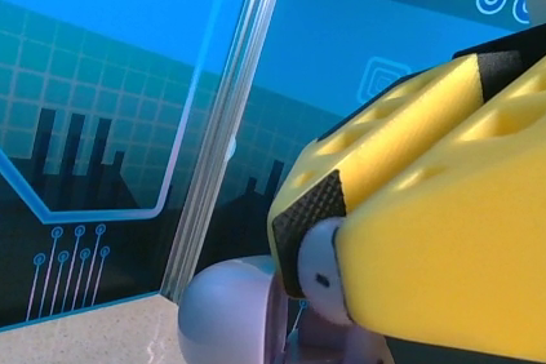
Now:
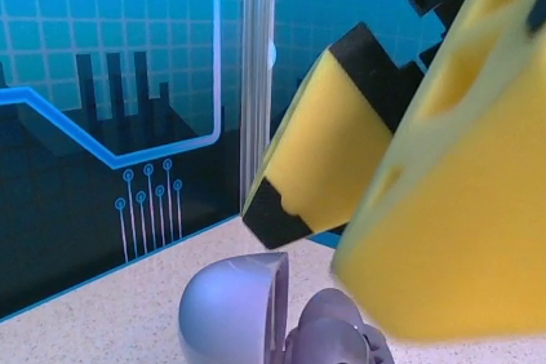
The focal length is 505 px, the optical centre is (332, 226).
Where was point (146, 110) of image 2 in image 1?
[95, 173]
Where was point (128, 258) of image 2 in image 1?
[29, 318]
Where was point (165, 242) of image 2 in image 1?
[75, 307]
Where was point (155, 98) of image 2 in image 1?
[107, 164]
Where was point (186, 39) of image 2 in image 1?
[154, 117]
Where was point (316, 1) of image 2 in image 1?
[285, 114]
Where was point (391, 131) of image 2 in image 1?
hidden
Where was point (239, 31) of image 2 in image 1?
[205, 120]
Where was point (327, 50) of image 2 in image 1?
moved
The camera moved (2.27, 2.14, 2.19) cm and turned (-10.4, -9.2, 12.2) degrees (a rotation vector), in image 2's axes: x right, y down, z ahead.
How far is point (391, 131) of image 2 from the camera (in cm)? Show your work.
Match in image 1: hidden, so can't triangulate
Estimated depth ≈ 16.3 cm
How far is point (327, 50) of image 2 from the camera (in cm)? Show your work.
Match in image 1: it moved, so can't triangulate
Estimated depth ≈ 15.5 cm
